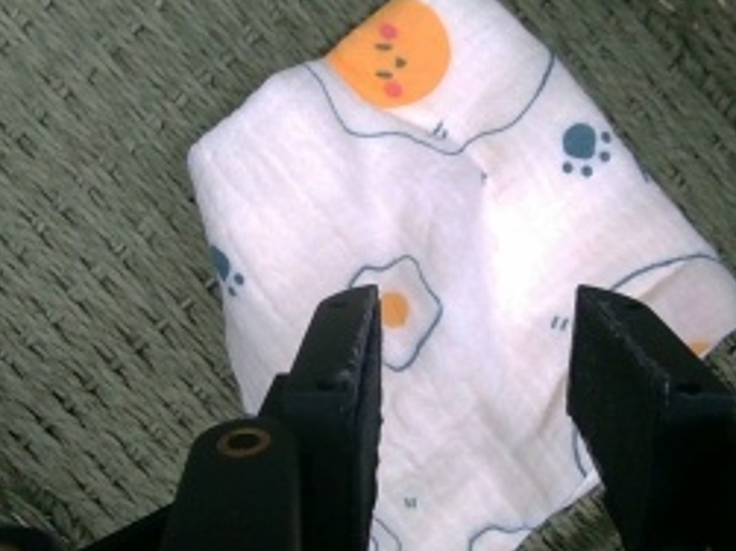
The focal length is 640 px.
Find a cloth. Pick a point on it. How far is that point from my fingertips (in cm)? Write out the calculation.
Where the fingertips would meet: pixel (476, 341), depth ≈ 11.4 cm
Cloth: pixel (420, 171), depth ≈ 18.5 cm
Forward = object depth − fingertip depth = 18.5 − 11.4 = 7.1 cm
Right of the fingertips ≈ -1.0 cm
Down from the fingertips ≈ -4.5 cm
Total distance = √(forward² + right² + down²) = √(7.1² + (-1.0)² + (-4.5)²) = 8.5 cm
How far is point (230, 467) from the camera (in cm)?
6.5
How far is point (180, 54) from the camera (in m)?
0.199
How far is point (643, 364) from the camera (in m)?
0.079
